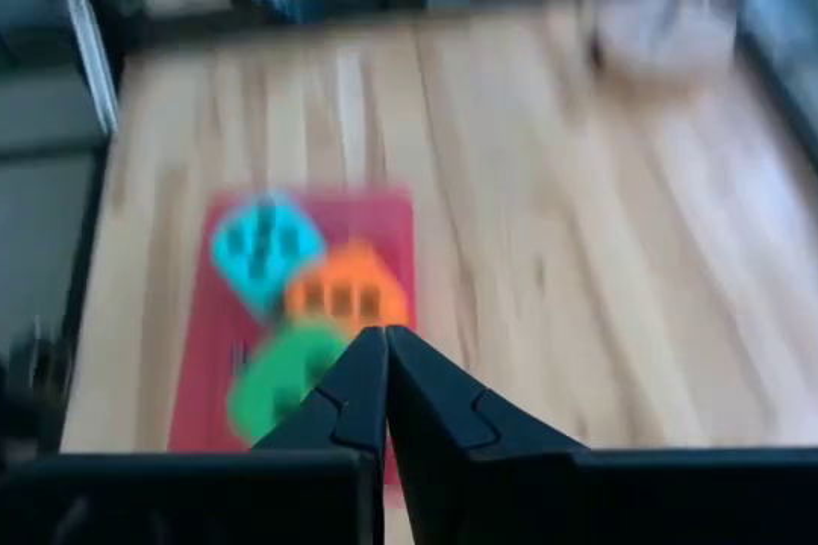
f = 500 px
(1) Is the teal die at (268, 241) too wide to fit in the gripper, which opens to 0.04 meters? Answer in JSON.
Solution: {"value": true}
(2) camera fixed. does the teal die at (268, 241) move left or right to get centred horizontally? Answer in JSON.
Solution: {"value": "right"}
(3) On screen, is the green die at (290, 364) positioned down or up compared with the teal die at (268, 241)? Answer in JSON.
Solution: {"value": "down"}
